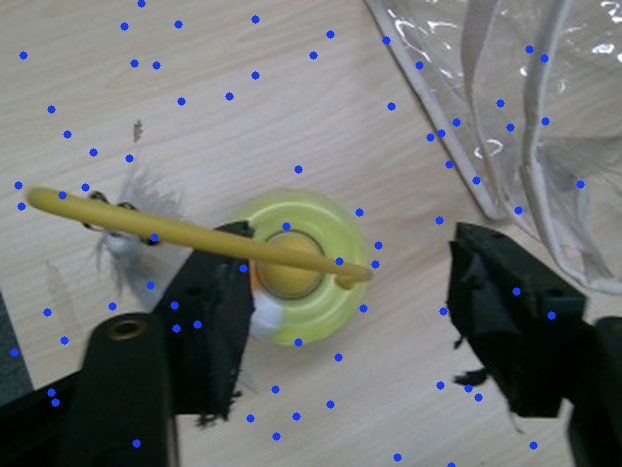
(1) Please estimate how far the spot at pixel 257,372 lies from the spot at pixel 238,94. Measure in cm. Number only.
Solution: 19.4
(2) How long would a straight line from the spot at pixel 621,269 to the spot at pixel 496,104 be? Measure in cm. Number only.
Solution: 18.1
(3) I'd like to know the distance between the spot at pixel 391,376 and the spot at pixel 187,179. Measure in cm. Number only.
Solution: 19.1
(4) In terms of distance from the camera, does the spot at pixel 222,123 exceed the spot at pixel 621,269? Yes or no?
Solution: yes
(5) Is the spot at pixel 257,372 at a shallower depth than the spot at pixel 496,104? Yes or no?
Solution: yes
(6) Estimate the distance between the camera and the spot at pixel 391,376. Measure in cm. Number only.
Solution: 27.9
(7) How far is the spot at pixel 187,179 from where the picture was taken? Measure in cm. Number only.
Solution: 28.9
